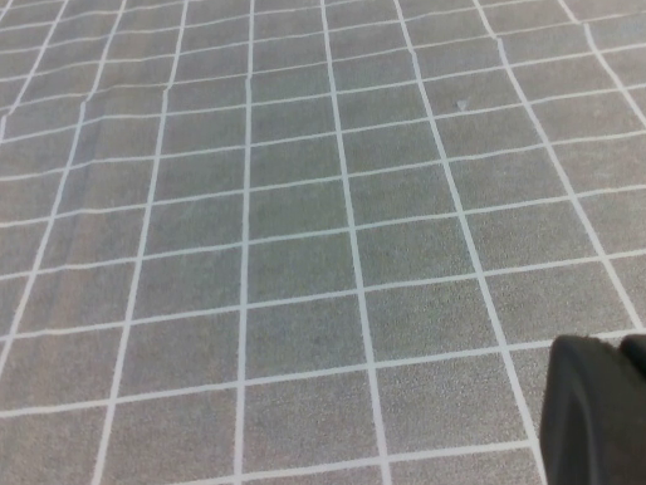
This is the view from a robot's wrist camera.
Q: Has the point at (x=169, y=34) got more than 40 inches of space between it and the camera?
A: no
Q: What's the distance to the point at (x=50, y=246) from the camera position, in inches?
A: 14.7 inches
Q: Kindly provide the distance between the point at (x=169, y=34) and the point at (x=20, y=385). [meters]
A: 0.303 meters
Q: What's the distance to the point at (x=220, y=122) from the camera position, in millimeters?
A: 441 millimeters
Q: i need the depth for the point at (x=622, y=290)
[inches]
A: 12.3 inches
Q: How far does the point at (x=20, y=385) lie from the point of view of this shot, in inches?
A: 12.3 inches
